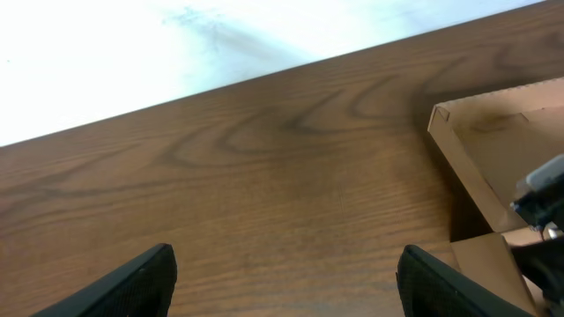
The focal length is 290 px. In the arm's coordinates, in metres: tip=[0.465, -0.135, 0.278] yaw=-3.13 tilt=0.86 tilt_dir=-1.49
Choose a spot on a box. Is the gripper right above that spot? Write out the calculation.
Box: pixel (496, 130)
Where the gripper would land: (300, 276)
Offset right in the image ≈ 0.228 m
Offset up in the image ≈ 0.153 m
Image right, in the arm's axes = (cos(yaw), sin(yaw)) = (cos(-3.13), sin(-3.13)) = (-1.000, -0.012)
Image up, in the arm's axes = (-sin(yaw), cos(yaw)) = (0.012, -1.000)
Move = offset right × image right + offset up × image up = 0.228 × (-1.000, -0.012) + 0.153 × (0.012, -1.000) = (-0.226, -0.156) m
Target = tip + move = (0.465, -0.135) + (-0.226, -0.156) = (0.239, -0.291) m
Distance to move = √((-0.226)² + (-0.156)²) = 0.275 m
Lined up (within 0.02 m)? 0.275 ≥ 0.02, so no
